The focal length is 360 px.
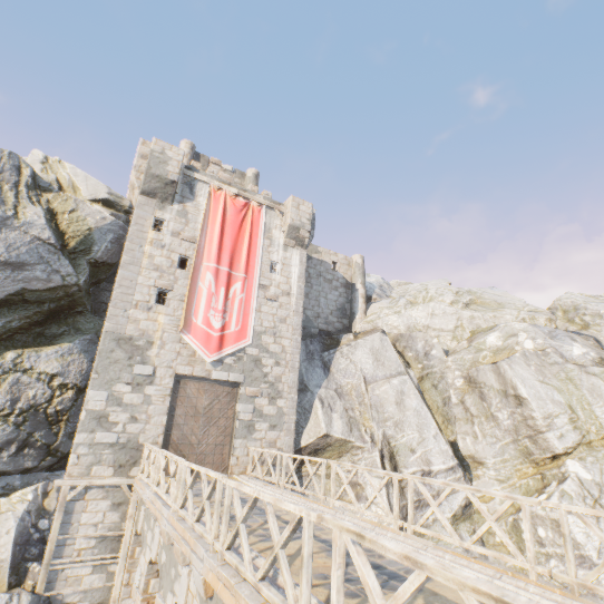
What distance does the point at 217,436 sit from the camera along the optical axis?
15742 mm

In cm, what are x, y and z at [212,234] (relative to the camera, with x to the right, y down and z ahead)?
(-440, -333, 1764)

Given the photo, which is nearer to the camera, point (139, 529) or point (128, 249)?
point (139, 529)

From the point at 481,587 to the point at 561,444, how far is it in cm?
1807

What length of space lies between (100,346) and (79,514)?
586 cm

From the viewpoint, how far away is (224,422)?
16032 mm

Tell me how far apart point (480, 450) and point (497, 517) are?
1363 cm

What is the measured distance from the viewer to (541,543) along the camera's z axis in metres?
14.5

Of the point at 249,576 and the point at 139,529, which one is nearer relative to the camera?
the point at 249,576

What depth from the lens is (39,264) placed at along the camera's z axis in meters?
14.7

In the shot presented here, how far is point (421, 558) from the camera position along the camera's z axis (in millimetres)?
2619

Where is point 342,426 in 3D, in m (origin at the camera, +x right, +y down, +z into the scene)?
(2.12, 6.41, 18.42)

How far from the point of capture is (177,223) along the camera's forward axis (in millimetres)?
17108

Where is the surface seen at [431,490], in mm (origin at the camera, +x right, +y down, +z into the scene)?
(6188, 8979, 16867)

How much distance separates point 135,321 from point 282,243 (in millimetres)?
8660

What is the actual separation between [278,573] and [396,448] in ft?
47.0

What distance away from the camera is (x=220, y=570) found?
5.36 m

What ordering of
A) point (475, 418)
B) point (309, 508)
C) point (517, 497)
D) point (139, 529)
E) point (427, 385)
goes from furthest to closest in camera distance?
point (427, 385)
point (475, 418)
point (139, 529)
point (517, 497)
point (309, 508)

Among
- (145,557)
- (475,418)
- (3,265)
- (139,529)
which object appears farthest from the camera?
(475,418)

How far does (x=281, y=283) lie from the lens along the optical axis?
63.1 ft

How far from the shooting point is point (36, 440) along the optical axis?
535 inches

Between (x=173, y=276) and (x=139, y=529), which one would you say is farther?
(x=173, y=276)

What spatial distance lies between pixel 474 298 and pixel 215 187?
20154 millimetres
